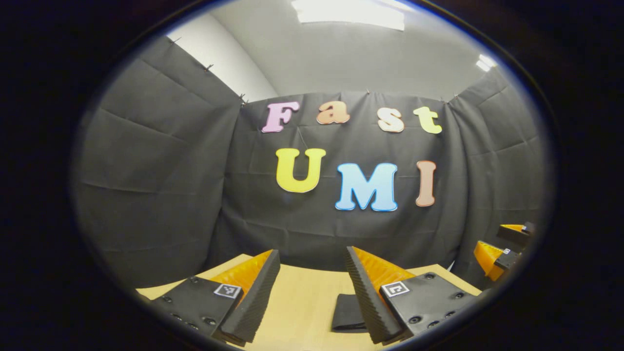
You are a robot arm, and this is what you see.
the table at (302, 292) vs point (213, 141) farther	point (213, 141)
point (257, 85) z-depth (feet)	7
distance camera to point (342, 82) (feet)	8
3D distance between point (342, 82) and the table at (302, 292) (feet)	10
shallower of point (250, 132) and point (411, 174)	point (411, 174)
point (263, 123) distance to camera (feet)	5
